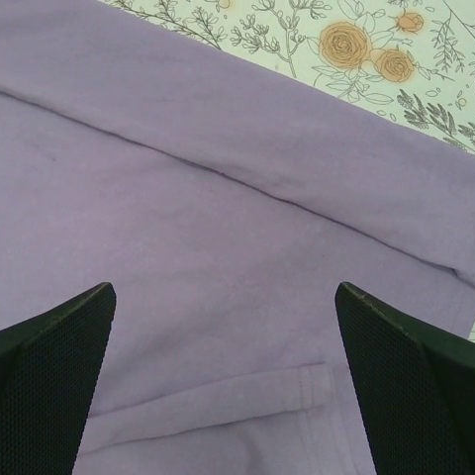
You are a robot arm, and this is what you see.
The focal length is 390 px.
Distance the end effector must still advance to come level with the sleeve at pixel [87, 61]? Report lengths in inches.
about 7.8 in
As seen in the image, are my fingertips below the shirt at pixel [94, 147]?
yes
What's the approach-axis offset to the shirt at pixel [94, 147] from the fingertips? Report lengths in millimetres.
about 143 mm
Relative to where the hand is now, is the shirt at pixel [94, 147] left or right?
left
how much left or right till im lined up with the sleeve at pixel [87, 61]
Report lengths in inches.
4.0 in to the left
